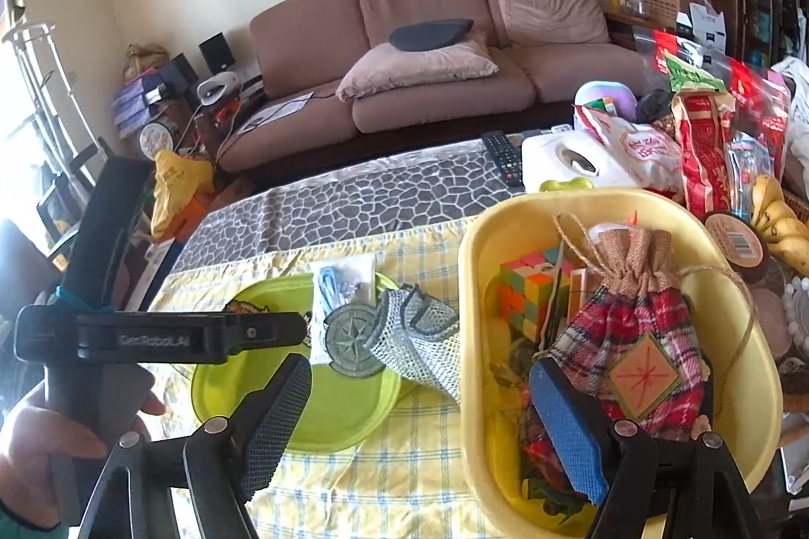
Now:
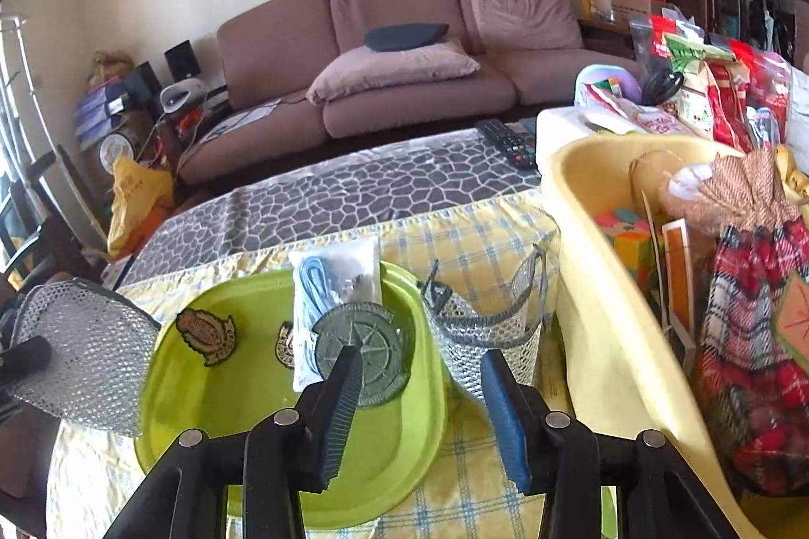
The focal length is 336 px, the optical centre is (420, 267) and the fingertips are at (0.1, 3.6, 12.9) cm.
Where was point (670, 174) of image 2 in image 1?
[584, 229]
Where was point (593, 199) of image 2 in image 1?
[523, 242]
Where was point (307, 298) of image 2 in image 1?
[322, 297]
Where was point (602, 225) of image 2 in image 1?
[523, 265]
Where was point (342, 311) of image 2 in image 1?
[345, 309]
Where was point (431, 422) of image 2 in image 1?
[390, 396]
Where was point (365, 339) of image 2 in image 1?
[360, 330]
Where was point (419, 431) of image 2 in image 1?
[386, 397]
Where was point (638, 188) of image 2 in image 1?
[561, 236]
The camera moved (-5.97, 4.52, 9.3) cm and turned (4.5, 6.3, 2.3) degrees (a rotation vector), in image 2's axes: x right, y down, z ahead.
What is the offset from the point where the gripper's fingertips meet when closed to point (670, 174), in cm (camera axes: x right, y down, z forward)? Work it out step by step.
Match in image 1: (584, 229)
Lens distortion: too large to triangulate
Depth by eye ≈ 18.8 cm
Right of the camera ≈ 18.2 cm
Down from the camera ≈ -6.8 cm
From the fingertips = (right, down, depth) - fingertips = (18.2, -6.8, 18.8) - (0.1, 3.6, 12.9) = (18.1, -10.4, 5.9) cm
Between the fingers? no
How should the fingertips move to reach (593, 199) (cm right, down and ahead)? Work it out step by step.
Match in image 1: (523, 242)
Lens distortion: too large to triangulate
Depth by eye ≈ 20.4 cm
Right of the camera ≈ 11.9 cm
Down from the camera ≈ -4.7 cm
From the fingertips = (right, down, depth) - fingertips = (11.9, -4.7, 20.4) - (0.1, 3.6, 12.9) = (11.8, -8.3, 7.5) cm
Between the fingers? no
